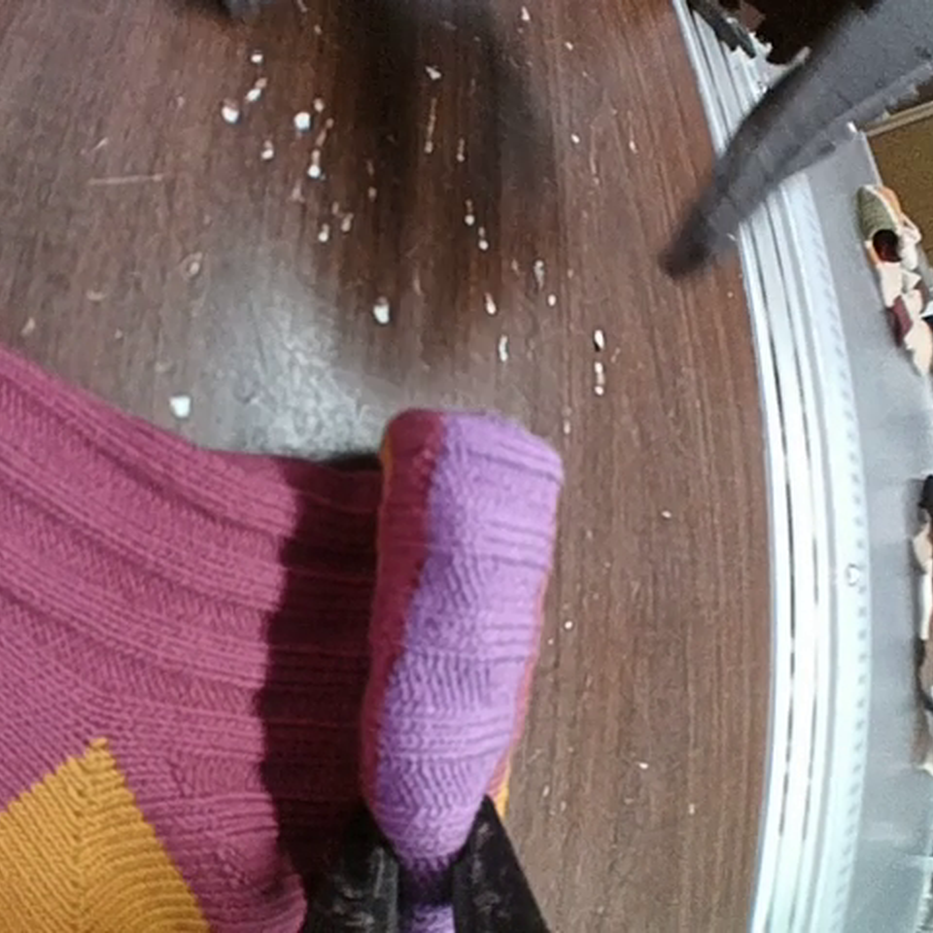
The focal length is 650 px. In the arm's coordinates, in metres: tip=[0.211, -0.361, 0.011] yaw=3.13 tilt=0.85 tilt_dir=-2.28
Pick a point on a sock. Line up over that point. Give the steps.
Sock: pixel (82, 652)
Going straight down, the gripper lands at: (388, 809)
Offset right in the image ≈ -0.050 m
Offset up in the image ≈ 0.027 m
Image right, in the arm's axes = (cos(yaw), sin(yaw)) = (cos(3.13), sin(3.13)) = (-1.000, 0.012)
Image up, in the arm's axes = (-sin(yaw), cos(yaw)) = (-0.012, -1.000)
Move = offset right × image right + offset up × image up = -0.050 × (-1.000, 0.012) + 0.027 × (-0.012, -1.000) = (0.050, -0.028) m
Goal = tip + move = (0.211, -0.361) + (0.050, -0.028) = (0.261, -0.389) m
Length of the move = √(0.050² + (-0.028)²) = 0.057 m
Already lined up (within 0.02 m)? 0.057 ≥ 0.02, so no
